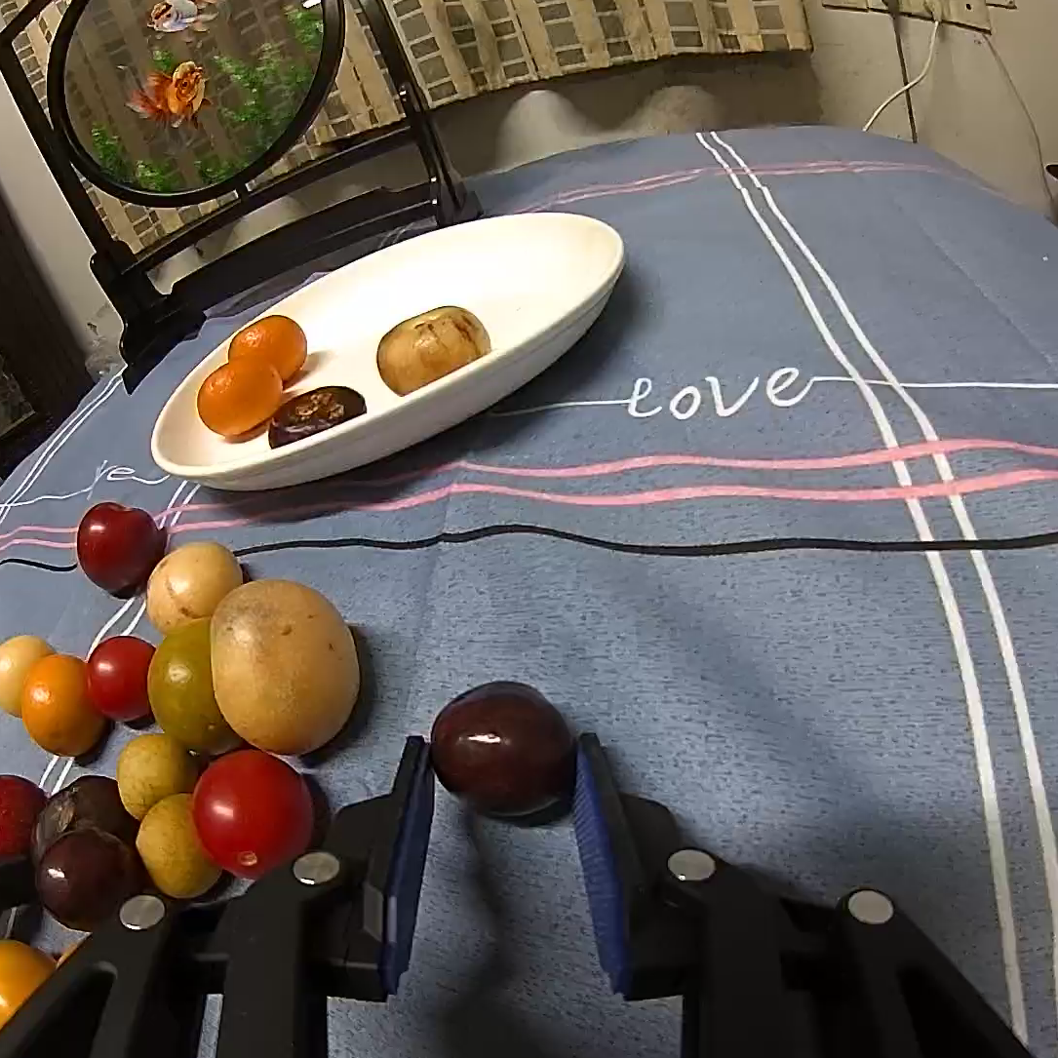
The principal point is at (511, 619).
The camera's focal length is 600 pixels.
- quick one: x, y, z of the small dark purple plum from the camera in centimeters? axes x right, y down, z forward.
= 0.0, 2.8, 11.1
